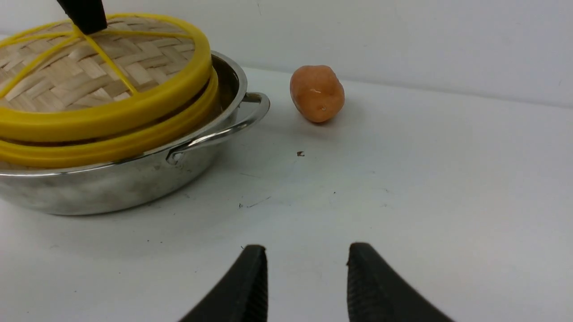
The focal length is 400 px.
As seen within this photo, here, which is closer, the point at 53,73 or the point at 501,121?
the point at 53,73

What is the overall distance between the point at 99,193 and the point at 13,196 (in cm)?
5.7

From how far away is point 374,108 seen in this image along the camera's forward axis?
0.472m

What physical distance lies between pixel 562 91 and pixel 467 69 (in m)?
0.107

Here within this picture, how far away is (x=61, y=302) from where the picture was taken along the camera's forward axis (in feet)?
0.891

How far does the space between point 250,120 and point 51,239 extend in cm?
18.0

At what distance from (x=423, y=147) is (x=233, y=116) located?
0.652 ft

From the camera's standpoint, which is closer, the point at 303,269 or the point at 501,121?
the point at 303,269

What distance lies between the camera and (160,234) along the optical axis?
0.320 m

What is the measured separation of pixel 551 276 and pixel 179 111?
299 mm

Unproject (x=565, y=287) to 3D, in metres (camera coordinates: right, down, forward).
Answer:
(0.193, 0.083, 0.281)

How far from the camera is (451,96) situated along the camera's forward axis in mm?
495

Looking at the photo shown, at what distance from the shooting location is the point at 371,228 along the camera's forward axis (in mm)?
324

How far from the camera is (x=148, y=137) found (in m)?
0.297

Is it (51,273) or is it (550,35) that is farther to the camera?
(550,35)

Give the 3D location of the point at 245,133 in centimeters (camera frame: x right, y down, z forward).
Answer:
(-4.3, -3.8, 43.2)

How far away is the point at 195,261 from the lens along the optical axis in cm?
29.9

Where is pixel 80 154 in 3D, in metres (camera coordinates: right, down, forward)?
(-0.141, -0.010, 0.278)

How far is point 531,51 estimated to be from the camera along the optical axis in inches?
17.46

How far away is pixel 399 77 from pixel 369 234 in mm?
267

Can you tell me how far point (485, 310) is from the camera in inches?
10.51
